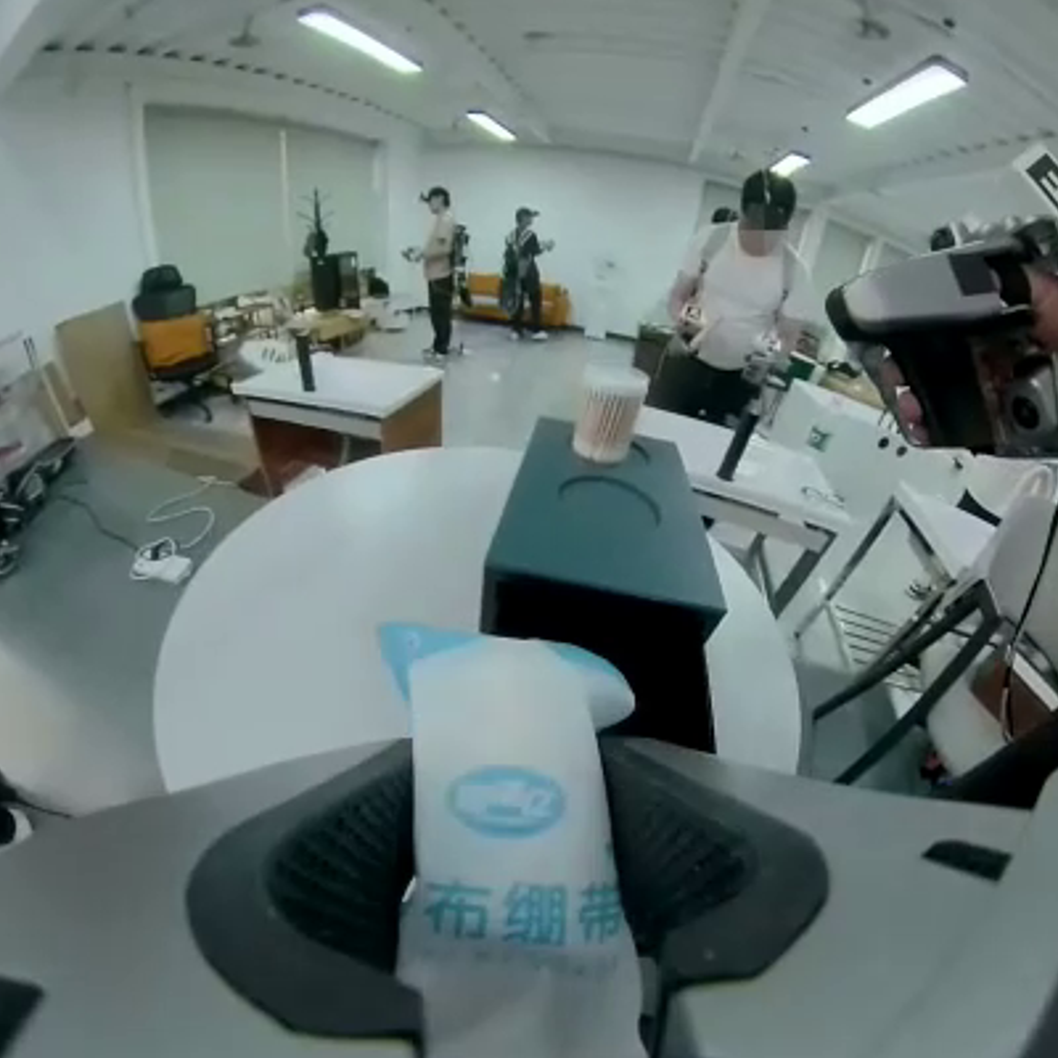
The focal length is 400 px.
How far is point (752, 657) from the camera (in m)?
0.288
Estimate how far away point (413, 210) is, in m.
4.875
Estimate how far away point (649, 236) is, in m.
4.695
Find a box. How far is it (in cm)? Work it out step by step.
Location: (599, 559)
Opposite edges: (487, 556), (723, 603)
Span in pixels = √((723 - 487)² + (603 - 556)²) = 241 px
Real span ≈ 15.2 cm
Distance from the camera = focal length × real span / span in pixels = 400 × 15.2 / 241 = 25.2 cm
